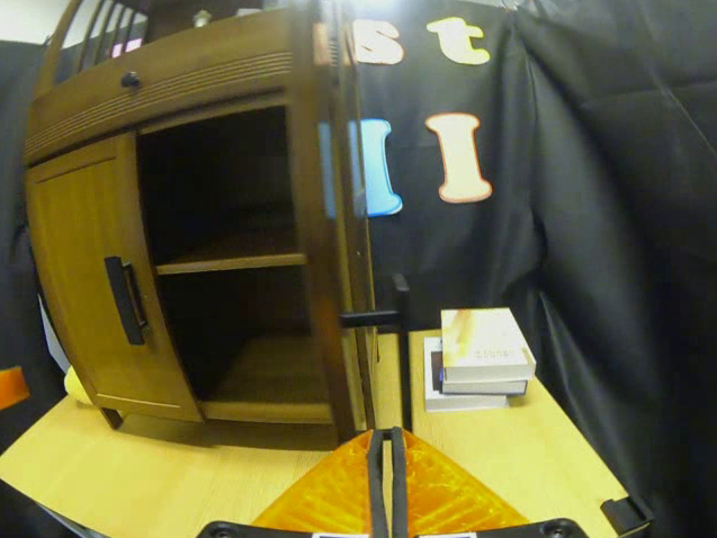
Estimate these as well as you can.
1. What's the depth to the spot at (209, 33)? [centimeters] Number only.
21.5
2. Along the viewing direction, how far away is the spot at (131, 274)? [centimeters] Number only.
26.9
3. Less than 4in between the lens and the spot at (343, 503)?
yes
